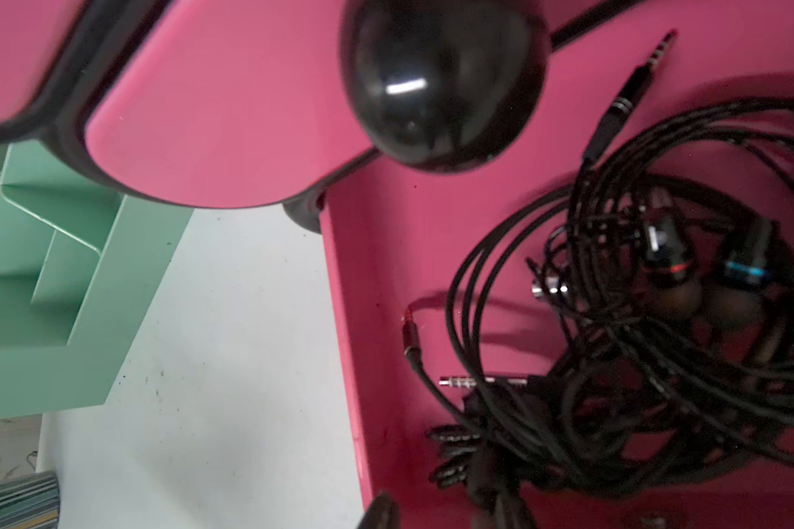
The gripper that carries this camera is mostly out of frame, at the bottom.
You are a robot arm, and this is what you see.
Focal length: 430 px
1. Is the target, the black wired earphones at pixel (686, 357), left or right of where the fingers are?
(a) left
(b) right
(b)
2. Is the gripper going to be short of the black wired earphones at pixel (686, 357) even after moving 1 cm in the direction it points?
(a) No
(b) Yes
(b)
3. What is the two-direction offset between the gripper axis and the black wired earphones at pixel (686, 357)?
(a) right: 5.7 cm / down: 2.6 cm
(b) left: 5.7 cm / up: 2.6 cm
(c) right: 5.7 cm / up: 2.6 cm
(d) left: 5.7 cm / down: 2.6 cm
(c)
